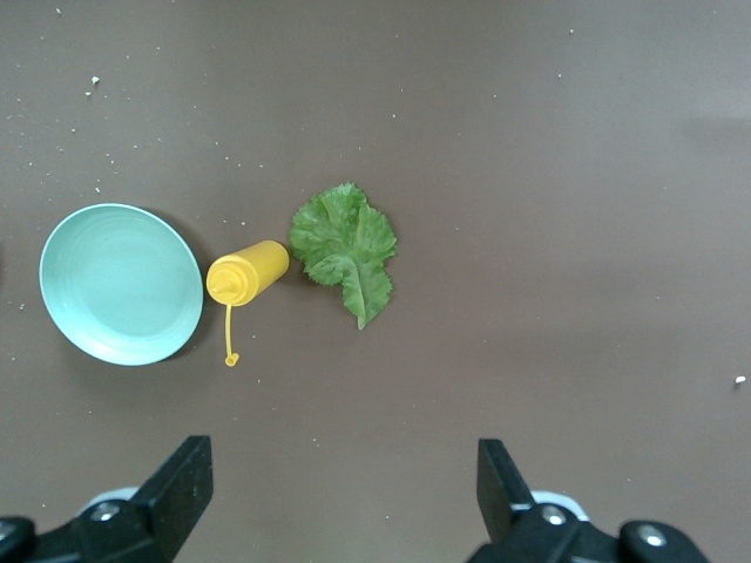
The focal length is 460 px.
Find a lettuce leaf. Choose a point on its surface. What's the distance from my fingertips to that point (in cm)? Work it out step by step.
Where the fingertips would meet: pixel (348, 448), depth: about 16.4 cm
Lettuce leaf: pixel (343, 239), depth: about 53.5 cm
Ahead = object depth - fingertip depth = 53.5 - 16.4 = 37.1 cm
Right of the fingertips: about -3.1 cm
Down from the fingertips: about -11.1 cm
Straight-line distance = sqrt(ahead^2 + right^2 + down^2) = sqrt(37.1^2 + (-3.1)^2 + (-11.1)^2) = 38.8 cm
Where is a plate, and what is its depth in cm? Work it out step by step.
Location: (121, 282)
Edges: (121, 204), (121, 364)
Apparent span = 364 - 204 = 160 px
Real span: about 19.7 cm
Distance from the camera = focal length * real span / apparent span = 460 * 19.7 / 160 = 56.6 cm
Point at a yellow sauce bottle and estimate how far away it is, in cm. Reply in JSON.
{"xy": [241, 275], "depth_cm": 40.2}
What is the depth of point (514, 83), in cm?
49.8
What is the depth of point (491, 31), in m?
0.488
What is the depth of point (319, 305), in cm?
56.2
